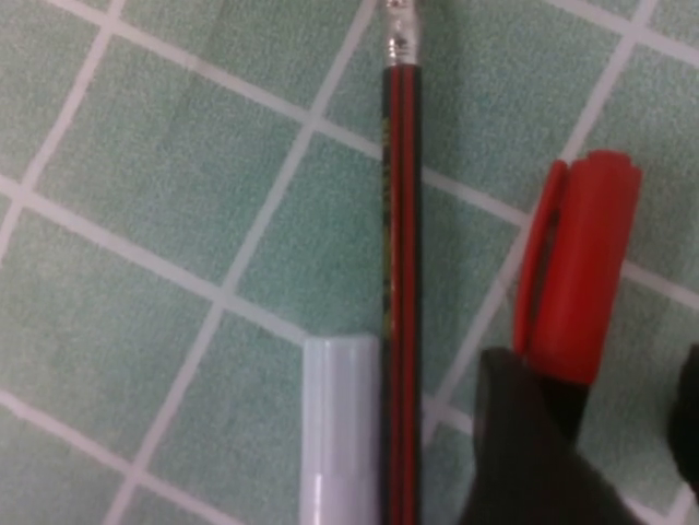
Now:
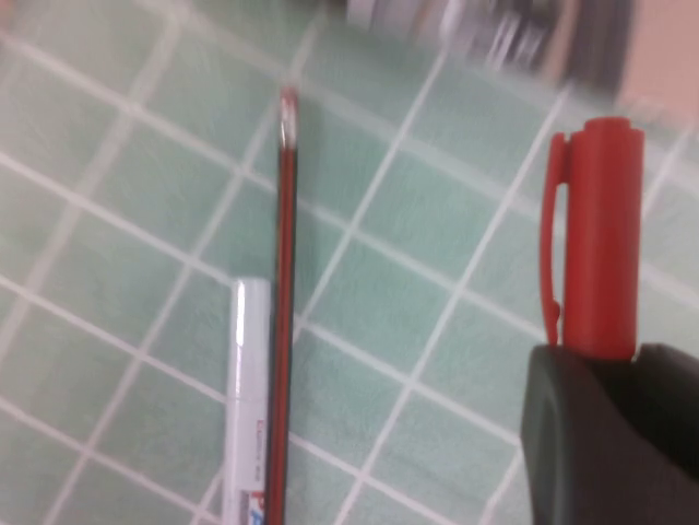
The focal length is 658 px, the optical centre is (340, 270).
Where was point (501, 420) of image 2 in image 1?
out of view
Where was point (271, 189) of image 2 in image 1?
[370, 150]
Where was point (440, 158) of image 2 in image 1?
out of view
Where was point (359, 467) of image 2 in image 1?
out of view
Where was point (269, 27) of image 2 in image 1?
out of view
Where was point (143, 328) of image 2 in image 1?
[145, 425]
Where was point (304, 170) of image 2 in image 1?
[433, 108]
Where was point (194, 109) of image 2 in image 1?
[217, 4]
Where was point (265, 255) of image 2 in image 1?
[364, 282]
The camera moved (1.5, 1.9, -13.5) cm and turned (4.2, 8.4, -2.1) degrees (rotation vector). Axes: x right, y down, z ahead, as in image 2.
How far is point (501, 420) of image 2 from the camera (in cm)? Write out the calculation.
Match in image 1: out of view, so can't triangulate
Estimated depth ≈ 26.9 cm
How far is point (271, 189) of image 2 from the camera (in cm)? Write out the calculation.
Match in image 1: (370, 150)
Lens distortion: small
With the camera's turn undone = (370, 150) rotated by (-4.2, -8.4, 2.1) degrees = (277, 198)
Parallax in y = 198 - 189 = 9 px, too small to triangulate
Estimated depth ≈ 27.6 cm
